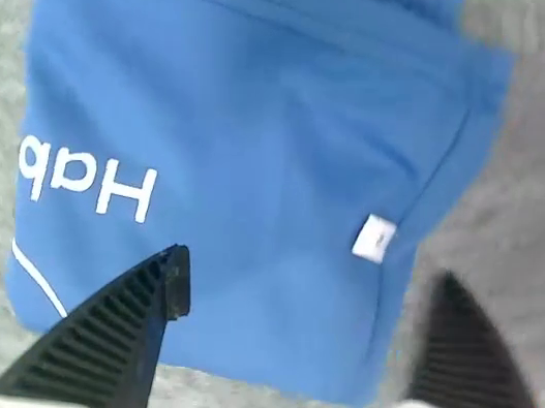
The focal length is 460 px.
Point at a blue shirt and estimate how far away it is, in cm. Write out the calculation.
Position in the image: (245, 144)
Opposite edges: (27, 99), (455, 202)
Size in pixels = √((455 − 27)² + (202 − 99)²) = 440 px
Physical size ≈ 17.1 cm
Distance from the camera = focal length × physical size / size in pixels = 460 × 17.1 / 440 = 17.9 cm
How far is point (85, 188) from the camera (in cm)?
18.9
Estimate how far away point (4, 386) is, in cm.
7.9
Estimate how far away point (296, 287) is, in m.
0.197
